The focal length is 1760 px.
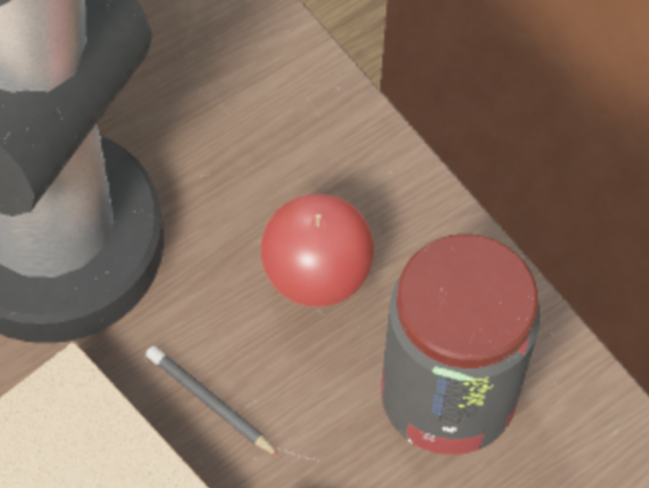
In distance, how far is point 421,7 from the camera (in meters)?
1.826

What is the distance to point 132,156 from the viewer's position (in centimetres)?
109.4

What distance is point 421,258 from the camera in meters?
0.949

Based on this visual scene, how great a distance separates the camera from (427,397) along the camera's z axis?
38.17 inches

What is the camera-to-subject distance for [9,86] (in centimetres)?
86.7

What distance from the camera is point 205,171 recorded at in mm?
1127

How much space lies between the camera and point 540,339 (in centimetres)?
107.5

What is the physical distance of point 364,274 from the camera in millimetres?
1053

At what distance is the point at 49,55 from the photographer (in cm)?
85.7

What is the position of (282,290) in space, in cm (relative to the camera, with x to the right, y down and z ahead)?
(-2.5, 2.8, 105.3)
